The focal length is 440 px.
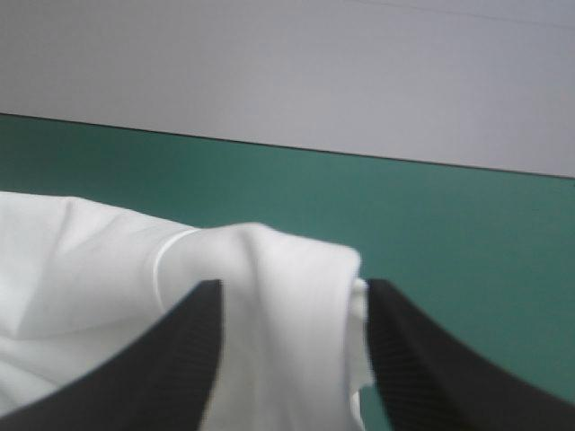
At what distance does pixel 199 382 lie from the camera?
10.0 cm

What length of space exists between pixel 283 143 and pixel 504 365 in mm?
209

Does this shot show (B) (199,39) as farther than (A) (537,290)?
Yes

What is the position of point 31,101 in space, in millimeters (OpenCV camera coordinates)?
(-193, -70, 339)

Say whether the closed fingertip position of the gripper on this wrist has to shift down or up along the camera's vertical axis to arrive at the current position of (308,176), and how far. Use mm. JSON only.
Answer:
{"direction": "up", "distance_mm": 46}

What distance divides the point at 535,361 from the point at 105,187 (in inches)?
11.32

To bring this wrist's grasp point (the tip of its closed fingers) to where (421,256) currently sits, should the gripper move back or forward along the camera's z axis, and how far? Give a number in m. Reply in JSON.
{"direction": "forward", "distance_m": 0.174}

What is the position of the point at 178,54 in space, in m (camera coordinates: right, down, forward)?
(-0.096, -0.125, 0.396)

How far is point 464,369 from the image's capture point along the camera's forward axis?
3.01 inches

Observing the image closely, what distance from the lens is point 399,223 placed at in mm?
311

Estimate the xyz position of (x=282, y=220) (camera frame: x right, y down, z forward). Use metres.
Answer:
(-0.003, 0.018, 0.301)

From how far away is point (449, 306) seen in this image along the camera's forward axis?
0.28 metres

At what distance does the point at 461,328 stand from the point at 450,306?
1.4 centimetres

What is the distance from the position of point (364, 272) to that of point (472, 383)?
0.703 feet

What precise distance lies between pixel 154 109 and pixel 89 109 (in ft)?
0.16

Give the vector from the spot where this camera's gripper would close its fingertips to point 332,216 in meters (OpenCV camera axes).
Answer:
(0.031, -0.017, 0.186)

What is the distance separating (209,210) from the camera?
0.980ft

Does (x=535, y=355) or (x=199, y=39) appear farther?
(x=199, y=39)

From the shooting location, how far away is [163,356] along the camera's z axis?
8.1 cm

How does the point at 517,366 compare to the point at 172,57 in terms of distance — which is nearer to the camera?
the point at 517,366

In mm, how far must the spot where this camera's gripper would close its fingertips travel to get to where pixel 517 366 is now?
199

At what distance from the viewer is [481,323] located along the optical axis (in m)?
0.27

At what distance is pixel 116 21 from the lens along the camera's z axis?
41.0 cm

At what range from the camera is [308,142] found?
13.85 inches

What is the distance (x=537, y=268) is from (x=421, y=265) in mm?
80
